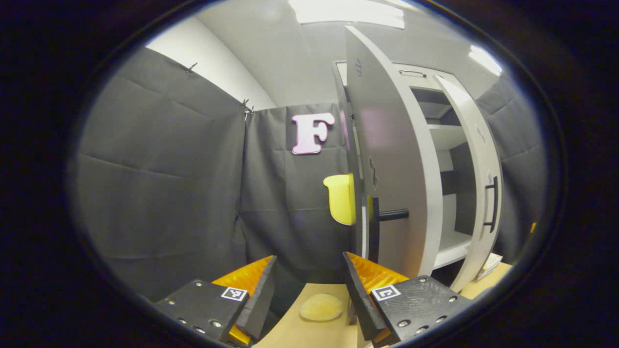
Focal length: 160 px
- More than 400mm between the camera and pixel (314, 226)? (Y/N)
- Y
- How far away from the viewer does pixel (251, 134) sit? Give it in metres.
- 1.037m
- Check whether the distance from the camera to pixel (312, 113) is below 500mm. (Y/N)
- N
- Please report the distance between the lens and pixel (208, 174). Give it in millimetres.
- 695mm
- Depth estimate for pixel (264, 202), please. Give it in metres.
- 0.866m
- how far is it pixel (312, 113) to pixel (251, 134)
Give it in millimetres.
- 469mm
